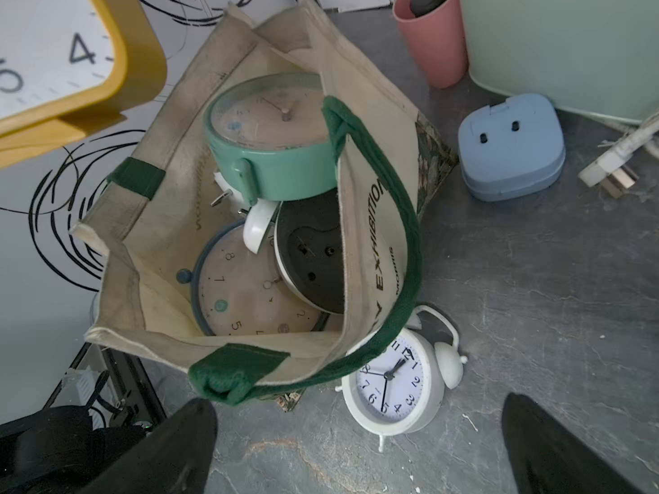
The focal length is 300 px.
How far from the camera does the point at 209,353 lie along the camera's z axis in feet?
0.56

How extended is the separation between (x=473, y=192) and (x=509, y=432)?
260 millimetres

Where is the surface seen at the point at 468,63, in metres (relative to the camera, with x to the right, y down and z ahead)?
(0.167, -0.204, 0.340)

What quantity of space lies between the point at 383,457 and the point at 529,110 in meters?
0.34

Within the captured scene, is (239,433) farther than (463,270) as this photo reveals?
Yes

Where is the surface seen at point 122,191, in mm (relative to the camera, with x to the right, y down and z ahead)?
(-185, -47, 292)

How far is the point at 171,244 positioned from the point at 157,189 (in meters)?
0.06

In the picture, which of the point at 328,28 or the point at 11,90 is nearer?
the point at 11,90

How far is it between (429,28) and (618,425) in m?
0.37

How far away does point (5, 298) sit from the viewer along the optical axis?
55.2cm

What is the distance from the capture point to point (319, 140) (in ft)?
0.68

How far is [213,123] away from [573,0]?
27.7 cm

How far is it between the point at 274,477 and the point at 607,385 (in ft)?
1.05

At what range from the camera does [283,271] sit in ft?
0.75

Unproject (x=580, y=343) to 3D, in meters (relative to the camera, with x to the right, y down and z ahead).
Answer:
(0.202, 0.072, 0.225)

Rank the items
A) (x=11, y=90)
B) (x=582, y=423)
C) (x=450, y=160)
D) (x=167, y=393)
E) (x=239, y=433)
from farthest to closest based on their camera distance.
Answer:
(x=167, y=393), (x=239, y=433), (x=450, y=160), (x=582, y=423), (x=11, y=90)

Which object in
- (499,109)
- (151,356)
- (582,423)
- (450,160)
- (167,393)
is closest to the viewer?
(151,356)

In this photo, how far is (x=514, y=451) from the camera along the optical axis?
0.09 meters

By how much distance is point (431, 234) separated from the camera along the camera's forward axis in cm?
32.8

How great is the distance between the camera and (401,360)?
26.9cm

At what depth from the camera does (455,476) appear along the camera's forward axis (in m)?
0.24

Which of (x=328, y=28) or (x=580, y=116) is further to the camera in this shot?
(x=580, y=116)

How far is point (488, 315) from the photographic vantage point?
0.27 m
